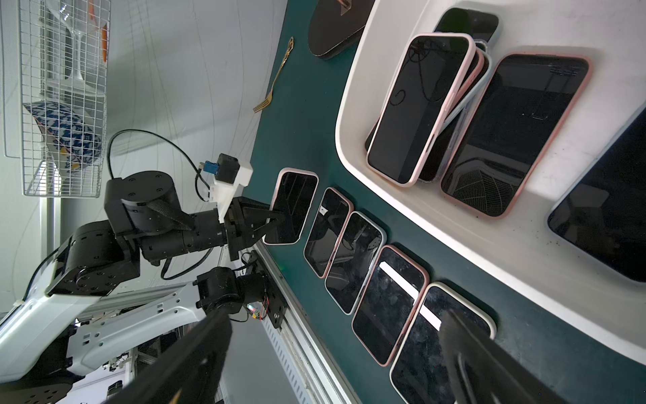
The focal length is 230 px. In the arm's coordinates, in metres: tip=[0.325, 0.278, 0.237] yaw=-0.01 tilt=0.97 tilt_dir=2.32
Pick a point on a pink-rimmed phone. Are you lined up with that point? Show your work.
Pink-rimmed phone: pixel (514, 132)
Spot straight below the gripper: (475, 274)
Gap right in the image ≈ 0.051 m
Gap up in the image ≈ 0.134 m
Image right, in the arm's axes = (cos(yaw), sin(yaw)) = (cos(-0.01), sin(-0.01)) = (1.000, -0.010)
Image up, in the arm's axes = (-sin(yaw), cos(yaw)) = (0.010, 1.000)
Move = gap right × image right + gap up × image up = 0.051 × (1.000, -0.010) + 0.134 × (0.010, 1.000) = (0.052, 0.133) m
New position = tip + move = (0.325, 0.278) + (0.052, 0.133) = (0.377, 0.411) m
Length of the move = √(0.052² + 0.133²) = 0.143 m
Lined up (within 0.02 m)? 0.143 ≥ 0.02, so no
